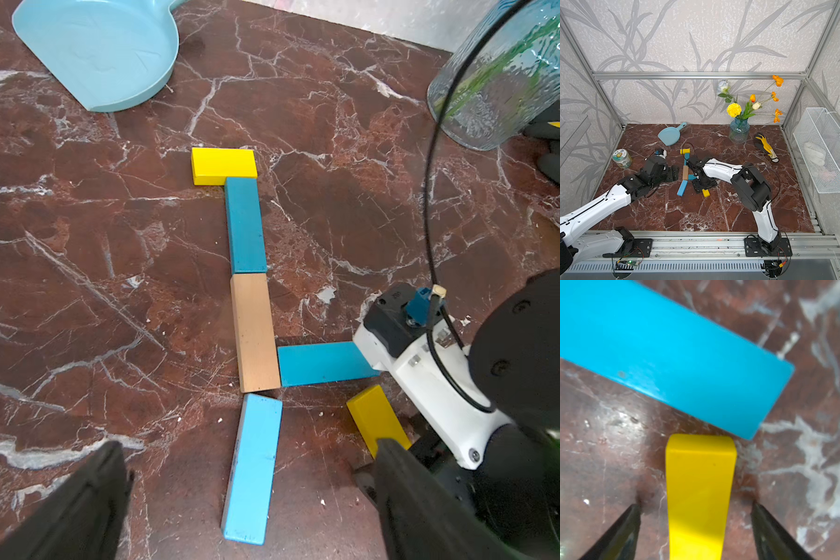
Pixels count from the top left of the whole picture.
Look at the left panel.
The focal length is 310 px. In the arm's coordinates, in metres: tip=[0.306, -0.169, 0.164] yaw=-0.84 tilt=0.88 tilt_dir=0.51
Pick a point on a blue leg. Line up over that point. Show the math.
Blue leg: at (252, 467)
Where the gripper would land: (196, 430)
Gap right in the image: about 0.040 m
Gap up in the image: about -0.023 m
Image right, in the arm's axes = (cos(yaw), sin(yaw)) = (cos(-0.84), sin(-0.84)) = (0.667, -0.745)
Image up, in the arm's axes = (-sin(yaw), cos(yaw)) = (0.745, 0.667)
Move = gap right * image right + gap up * image up = 0.040 * (0.667, -0.745) + (-0.023) * (0.745, 0.667) = (0.010, -0.045) m
Goal = tip + move = (0.306, -0.169) + (0.010, -0.045) = (0.316, -0.214) m
Length of the move = sqrt(0.010^2 + (-0.045)^2) = 0.046 m
Lined up already (within 0.02 m)? 0.046 >= 0.02, so no
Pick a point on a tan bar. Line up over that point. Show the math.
Tan bar: at (255, 333)
Where the gripper would land: (196, 430)
Gap right in the image: about 0.042 m
Gap up in the image: about 0.067 m
Image right, in the arm's axes = (cos(yaw), sin(yaw)) = (cos(-0.84), sin(-0.84)) = (0.667, -0.745)
Image up, in the arm's axes = (-sin(yaw), cos(yaw)) = (0.745, 0.667)
Move = gap right * image right + gap up * image up = 0.042 * (0.667, -0.745) + 0.067 * (0.745, 0.667) = (0.078, 0.013) m
Goal = tip + move = (0.306, -0.169) + (0.078, 0.013) = (0.384, -0.156) m
Length of the move = sqrt(0.078^2 + 0.013^2) = 0.079 m
Lined up already (within 0.02 m)? 0.079 >= 0.02, so no
